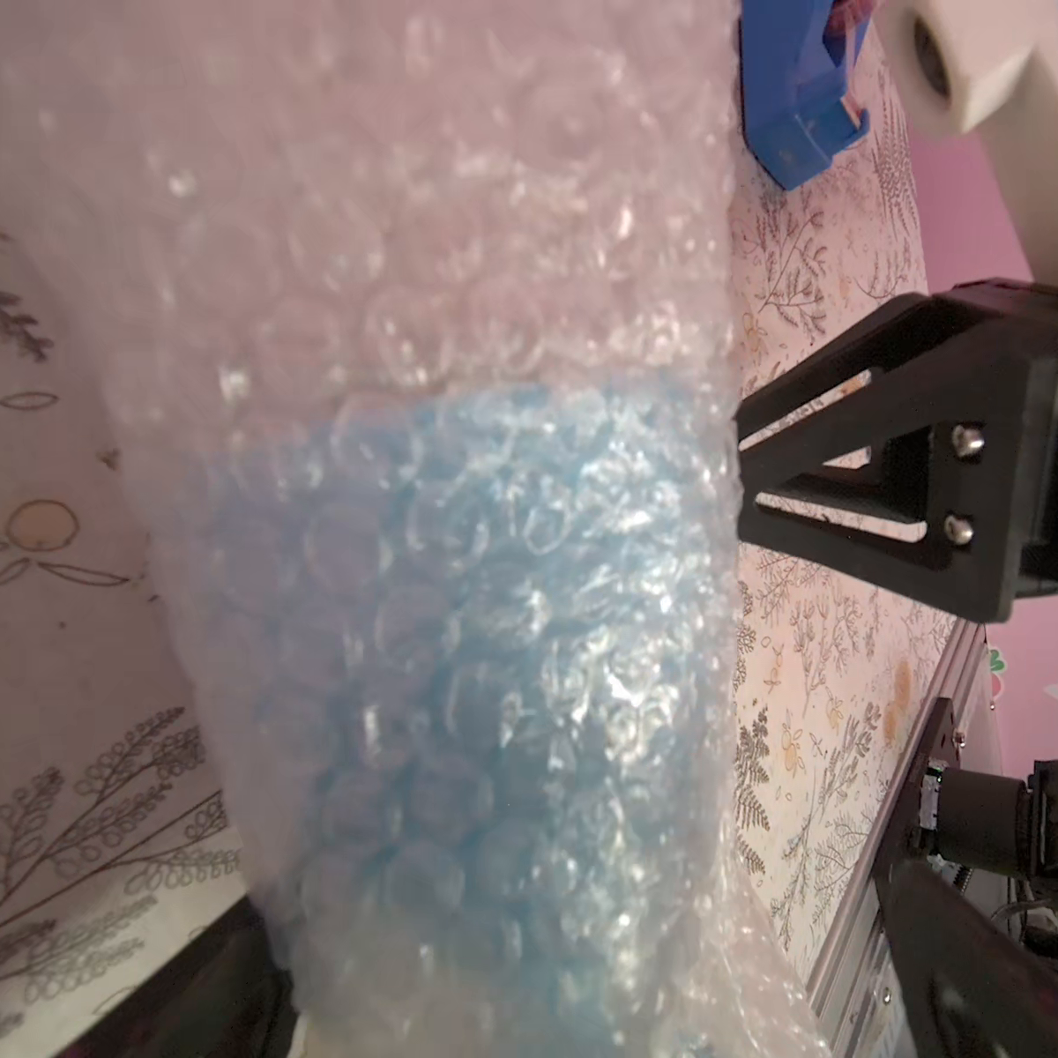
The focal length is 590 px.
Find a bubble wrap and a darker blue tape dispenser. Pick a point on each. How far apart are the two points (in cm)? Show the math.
Bubble wrap: at (369, 226), depth ≈ 5.4 cm
Darker blue tape dispenser: at (799, 119), depth ≈ 27.3 cm
Difference across the image ≈ 19.0 cm
Depth difference = 27.3 - 5.4 = 21.9 cm
Total distance = sqrt(difference across the image^2 + depth difference^2) = sqrt(19.0^2 + 21.9^2) = 29.0 cm
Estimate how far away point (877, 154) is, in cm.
42.3
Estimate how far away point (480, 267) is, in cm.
5.7
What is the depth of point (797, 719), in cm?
29.5
